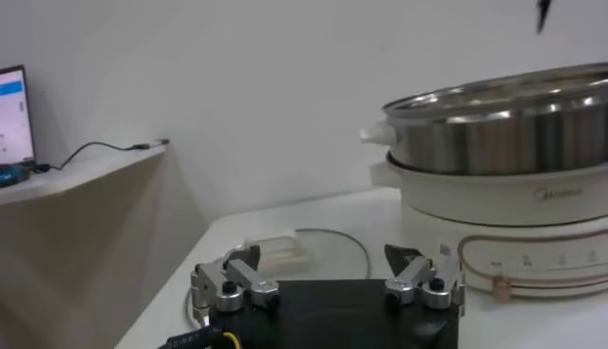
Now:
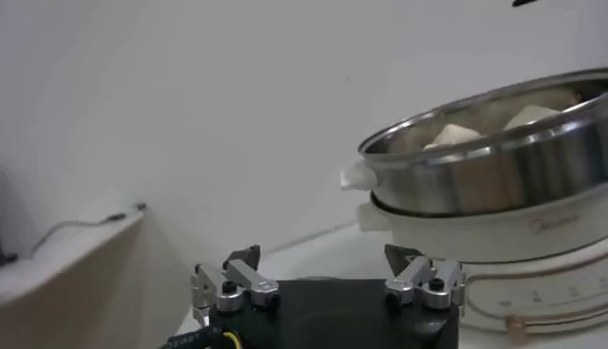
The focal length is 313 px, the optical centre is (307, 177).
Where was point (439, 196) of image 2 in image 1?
[452, 155]
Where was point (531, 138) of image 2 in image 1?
[552, 107]
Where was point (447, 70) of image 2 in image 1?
[484, 52]
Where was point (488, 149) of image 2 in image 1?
[508, 113]
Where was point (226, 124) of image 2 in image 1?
[256, 74]
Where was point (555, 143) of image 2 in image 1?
[574, 116]
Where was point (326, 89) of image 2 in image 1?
[359, 54]
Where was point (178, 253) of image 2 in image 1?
[192, 192]
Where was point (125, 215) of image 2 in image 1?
[149, 147]
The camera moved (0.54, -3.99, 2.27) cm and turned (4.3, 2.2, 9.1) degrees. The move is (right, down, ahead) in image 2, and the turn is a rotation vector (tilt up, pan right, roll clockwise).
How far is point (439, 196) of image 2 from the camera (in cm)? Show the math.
In image 1: (452, 155)
Lens distortion: small
With the camera's turn undone = (452, 155) rotated by (-4.3, -2.2, -9.1) degrees = (434, 157)
Disparity in y = 157 - 196 = -39 px
Pixels from centre = 157 - 177 = -20 px
Depth = (focal length · move down - pixels from centre · move ahead) / disparity = (313 · (-3.99) - (-20) · 2.27) / (-39) = (-1248.87 - (-45.4)) / (-39) = -1203.47 / (-39) = 30.9 cm
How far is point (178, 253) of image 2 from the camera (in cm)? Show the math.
In image 1: (192, 192)
Lens distortion: small
With the camera's turn undone = (192, 192) rotated by (-4.3, -2.2, -9.1) degrees = (183, 235)
Disparity in y = 235 - 253 = -18 px
Pixels from centre = 235 - 177 = 58 px
Depth = (focal length · move down - pixels from centre · move ahead) / disparity = (313 · (-3.99) - 58 · 2.27) / (-18) = (-1248.87 - 131.66) / (-18) = -1380.53 / (-18) = 76.7 cm
